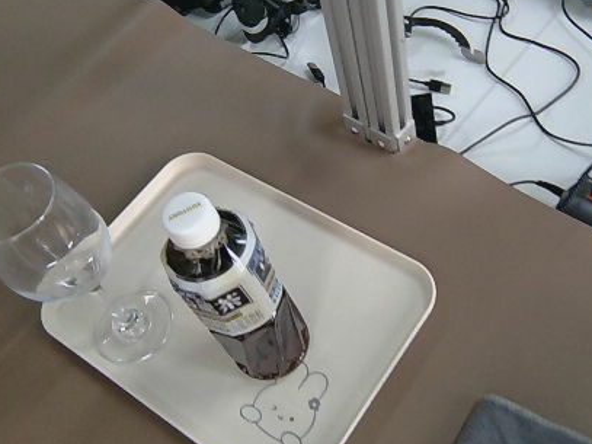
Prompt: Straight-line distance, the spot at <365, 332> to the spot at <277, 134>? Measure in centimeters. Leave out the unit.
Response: 24.1

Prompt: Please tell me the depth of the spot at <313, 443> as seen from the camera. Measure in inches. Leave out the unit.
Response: 20.5

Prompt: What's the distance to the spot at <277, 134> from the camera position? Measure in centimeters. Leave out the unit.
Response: 69.6

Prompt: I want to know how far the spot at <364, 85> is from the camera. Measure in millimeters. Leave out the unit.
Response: 597

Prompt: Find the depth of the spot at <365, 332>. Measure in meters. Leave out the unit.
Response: 0.560

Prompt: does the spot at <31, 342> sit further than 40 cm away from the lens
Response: Yes.

